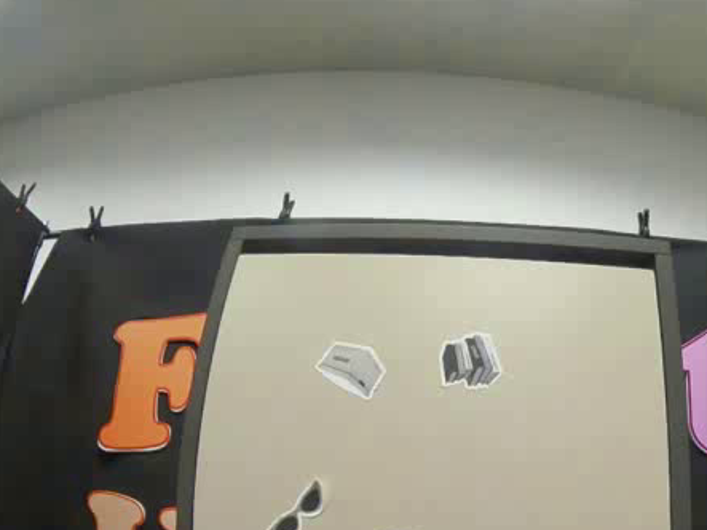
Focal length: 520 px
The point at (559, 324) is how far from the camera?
377 mm
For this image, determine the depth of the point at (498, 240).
427 mm
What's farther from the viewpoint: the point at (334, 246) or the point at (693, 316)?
the point at (693, 316)
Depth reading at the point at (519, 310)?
391 mm
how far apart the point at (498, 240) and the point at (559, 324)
99 mm
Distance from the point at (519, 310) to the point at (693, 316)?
712 mm
